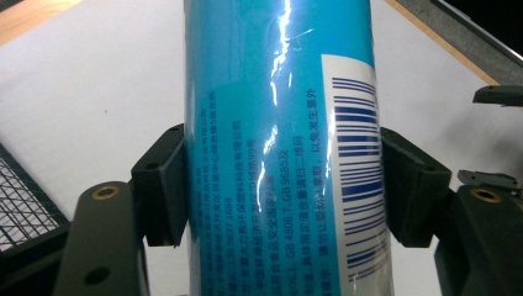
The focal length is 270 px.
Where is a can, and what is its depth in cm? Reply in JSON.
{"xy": [278, 148], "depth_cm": 6.8}
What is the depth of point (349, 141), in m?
0.072
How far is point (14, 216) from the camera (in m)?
0.228
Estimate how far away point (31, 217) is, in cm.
23.0
